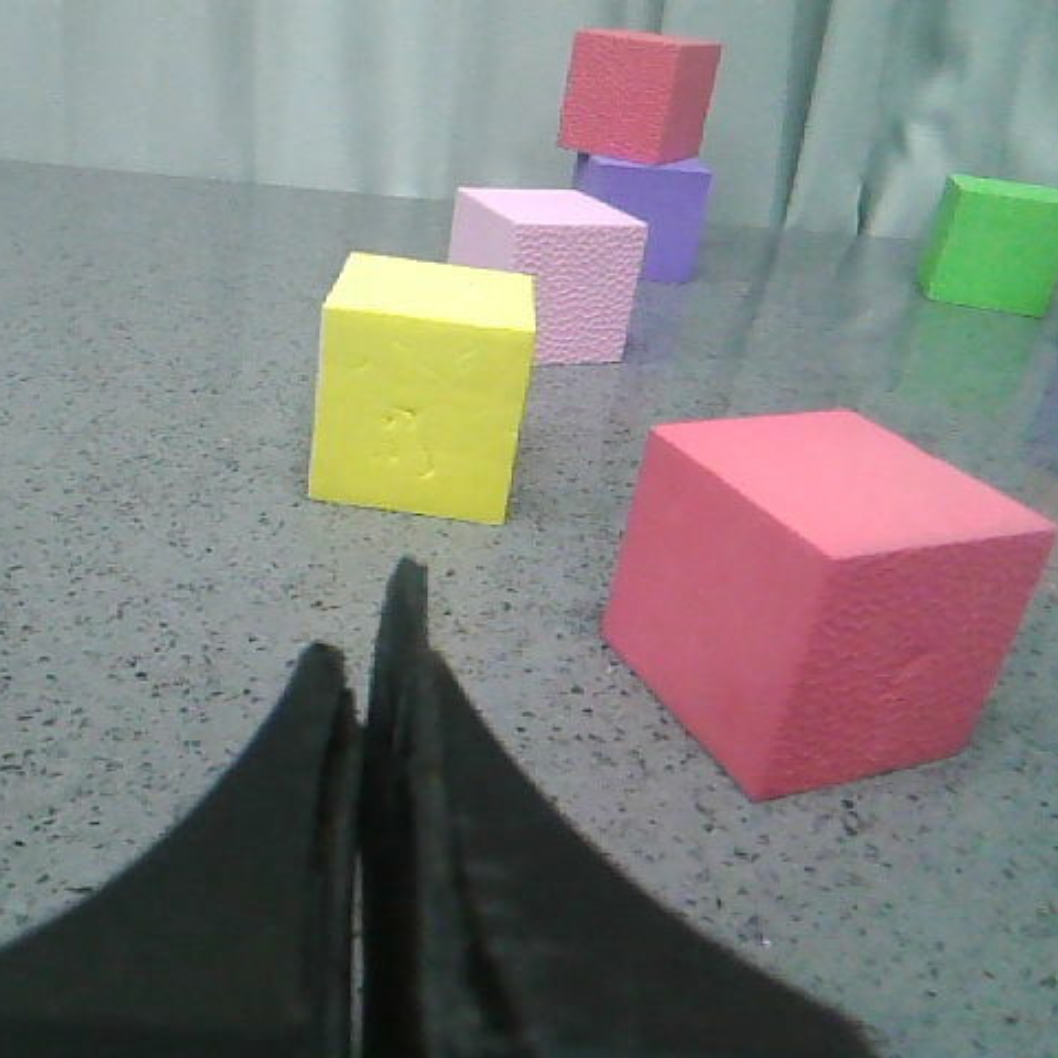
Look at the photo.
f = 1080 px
**Question:** If the image were rotated 180 degrees, which side would the green cube at column 1001, row 236 be on, left or right?
**Answer:** left

**Question:** If a flash went off at the camera, which object would its light reach first, the yellow foam cube at column 428, row 342 or the green cube at column 1001, row 236?
**Answer:** the yellow foam cube

**Question:** Which way, right or left, should the view swing so the shot moves off the green cube at column 1001, row 236 and onto the yellow foam cube at column 428, row 342?
**Answer:** left

